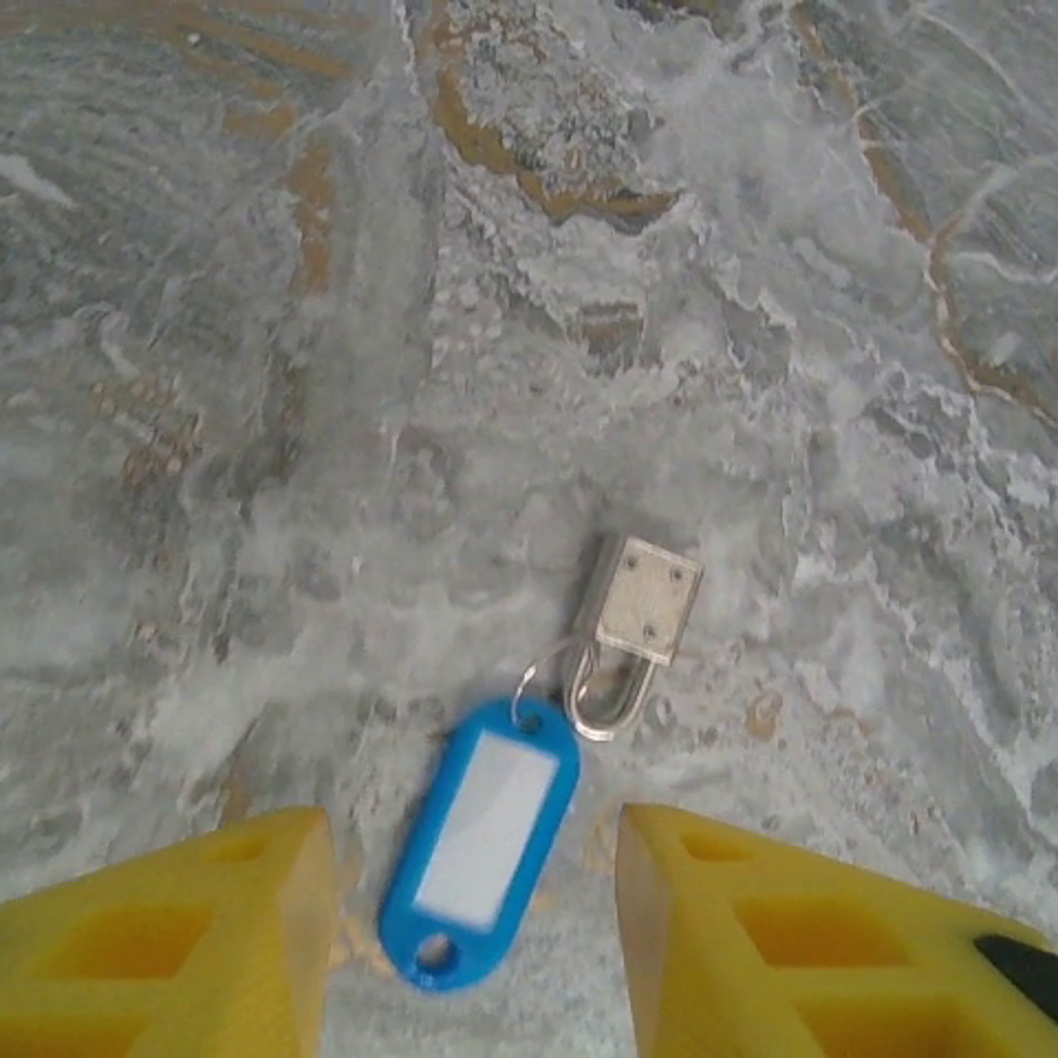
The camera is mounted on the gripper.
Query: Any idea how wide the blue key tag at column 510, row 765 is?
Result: Something like 2.2 centimetres.
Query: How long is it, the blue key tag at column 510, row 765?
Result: I make the blue key tag at column 510, row 765 about 4.9 centimetres.
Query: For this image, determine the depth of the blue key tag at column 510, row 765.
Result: 13.9 centimetres or so.
